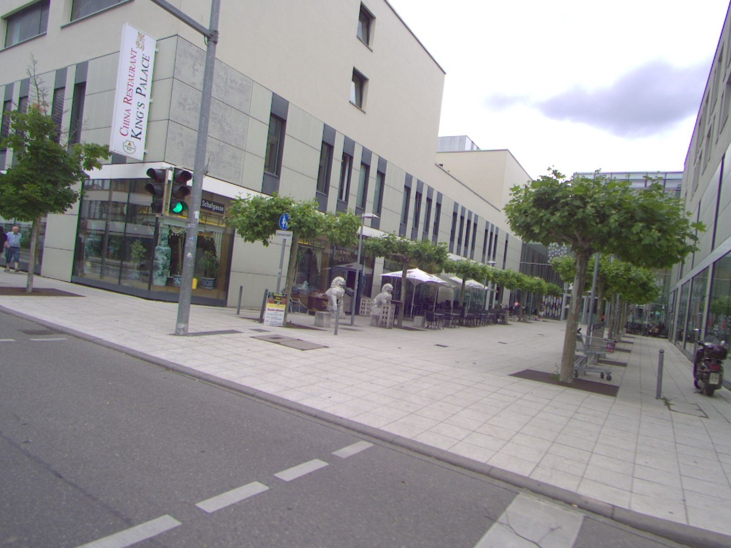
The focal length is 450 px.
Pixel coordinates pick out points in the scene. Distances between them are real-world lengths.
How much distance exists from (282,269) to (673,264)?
1366 centimetres

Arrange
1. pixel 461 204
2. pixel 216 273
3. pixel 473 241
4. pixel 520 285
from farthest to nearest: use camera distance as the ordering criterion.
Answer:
1. pixel 473 241
2. pixel 461 204
3. pixel 520 285
4. pixel 216 273

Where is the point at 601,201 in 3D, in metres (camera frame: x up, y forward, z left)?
(1.26, 7.96, -4.26)

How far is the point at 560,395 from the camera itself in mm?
7272

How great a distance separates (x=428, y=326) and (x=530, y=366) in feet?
34.6

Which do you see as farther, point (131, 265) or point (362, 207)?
point (362, 207)

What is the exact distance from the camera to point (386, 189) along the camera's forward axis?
2493cm

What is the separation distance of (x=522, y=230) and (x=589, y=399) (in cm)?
351

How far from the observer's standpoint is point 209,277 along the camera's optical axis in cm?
1610

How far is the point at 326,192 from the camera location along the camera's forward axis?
817 inches

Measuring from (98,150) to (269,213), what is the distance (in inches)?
230

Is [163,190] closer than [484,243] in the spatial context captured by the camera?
Yes

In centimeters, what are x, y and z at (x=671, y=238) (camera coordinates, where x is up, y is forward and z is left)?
(61, 775, -544)

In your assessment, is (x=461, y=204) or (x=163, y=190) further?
(x=461, y=204)

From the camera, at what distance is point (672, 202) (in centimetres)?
762

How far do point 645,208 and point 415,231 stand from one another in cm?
2033

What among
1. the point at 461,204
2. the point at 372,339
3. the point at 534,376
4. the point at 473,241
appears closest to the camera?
the point at 534,376

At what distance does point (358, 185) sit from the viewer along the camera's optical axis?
74.4 feet

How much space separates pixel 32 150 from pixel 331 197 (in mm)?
11154

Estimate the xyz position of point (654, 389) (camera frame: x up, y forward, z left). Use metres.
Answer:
(-2.48, 9.68, -6.44)

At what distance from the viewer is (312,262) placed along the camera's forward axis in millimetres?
21930

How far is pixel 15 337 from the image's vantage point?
7.39m

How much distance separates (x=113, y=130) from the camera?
1369cm
